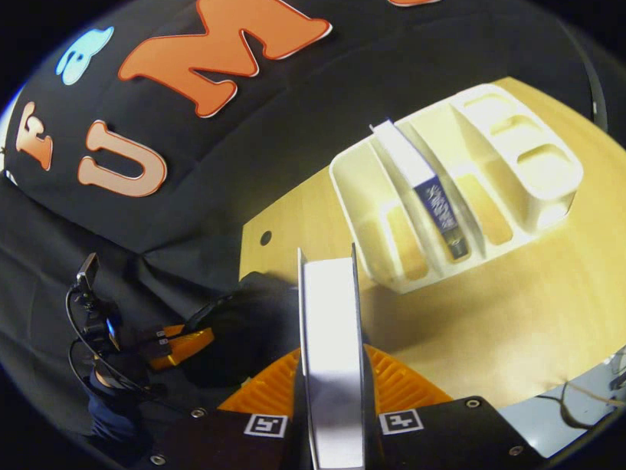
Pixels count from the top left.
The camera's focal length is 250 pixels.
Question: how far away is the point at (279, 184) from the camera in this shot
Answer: 76.8 cm

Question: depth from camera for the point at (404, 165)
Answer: 22.8 cm

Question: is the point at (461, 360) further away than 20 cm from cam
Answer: yes

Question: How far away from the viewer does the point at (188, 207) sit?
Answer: 75.7 cm

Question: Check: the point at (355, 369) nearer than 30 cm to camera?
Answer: yes

